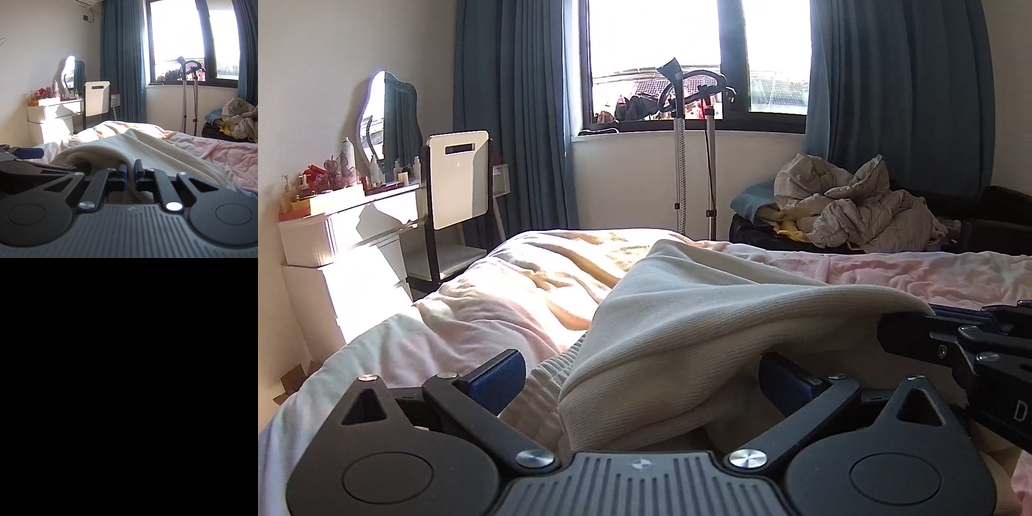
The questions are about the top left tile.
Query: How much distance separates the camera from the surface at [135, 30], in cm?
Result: Maybe 167.7cm.
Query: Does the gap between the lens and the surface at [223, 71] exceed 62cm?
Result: Yes
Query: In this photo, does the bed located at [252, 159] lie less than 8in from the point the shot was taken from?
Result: No
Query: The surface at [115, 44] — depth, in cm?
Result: Around 190.4cm.
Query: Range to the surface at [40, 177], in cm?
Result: 10.6cm or so.
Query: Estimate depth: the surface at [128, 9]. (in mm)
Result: 1622mm from the camera.
